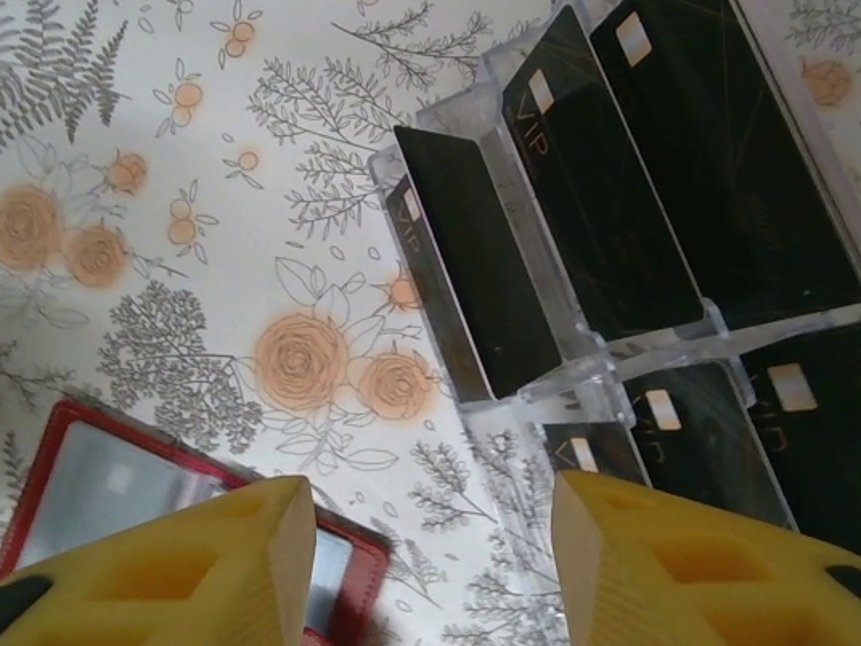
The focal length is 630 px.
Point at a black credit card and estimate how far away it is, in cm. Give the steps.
Pixel: (630, 275)
Opposite edges: (533, 49), (652, 330)
Apparent size = √((652 - 533)² + (330 - 49)²) = 305 px
Physical size ≈ 8.5 cm
Depth = focal length × physical size / apparent size = 630 × 8.5 / 305 = 17.6 cm
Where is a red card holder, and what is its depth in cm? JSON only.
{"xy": [368, 560], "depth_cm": 24.5}
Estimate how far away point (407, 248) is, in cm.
24.7
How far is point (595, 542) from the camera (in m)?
0.072
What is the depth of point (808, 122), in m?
0.126
